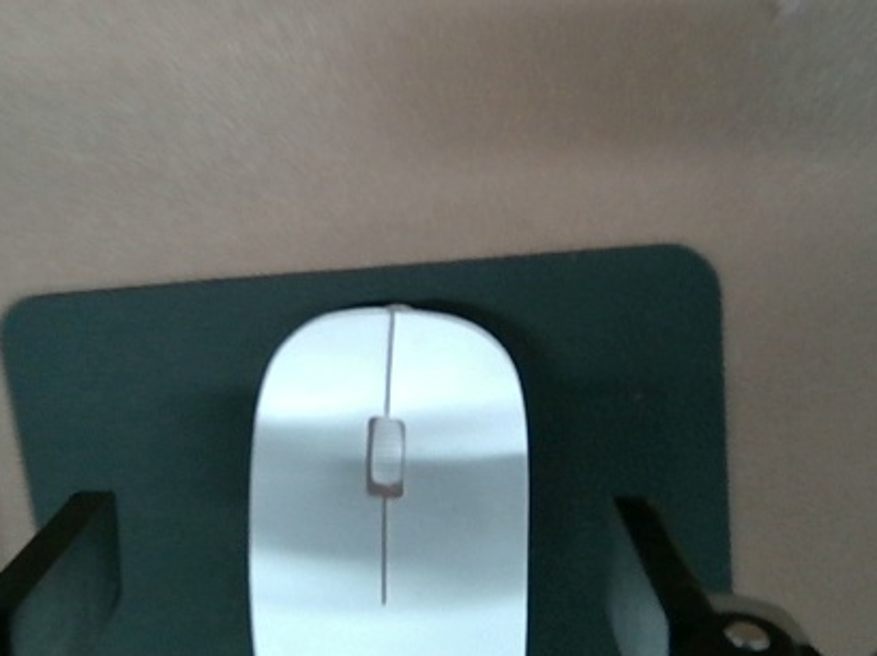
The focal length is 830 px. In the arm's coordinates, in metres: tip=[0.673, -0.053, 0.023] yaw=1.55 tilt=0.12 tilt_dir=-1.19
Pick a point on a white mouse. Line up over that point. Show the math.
White mouse: at (391, 519)
Going straight down, the gripper lands at: (363, 536)
Offset right in the picture ≈ 0.006 m
Offset up in the picture ≈ 0.003 m
Picture right, in the arm's axes = (cos(yaw), sin(yaw)) = (cos(1.55), sin(1.55)) = (0.021, 1.000)
Picture up, in the arm's axes = (-sin(yaw), cos(yaw)) = (-1.000, 0.021)
Move = offset right × picture right + offset up × picture up = 0.006 × (0.021, 1.000) + 0.003 × (-1.000, 0.021) = (-0.003, 0.006) m
Goal = tip + move = (0.673, -0.053) + (-0.003, 0.006) = (0.670, -0.047) m
Distance to move = √((-0.003)² + 0.006²) = 0.007 m
Lined up before moving (within 0.02 m)? 0.007 < 0.02, so yes
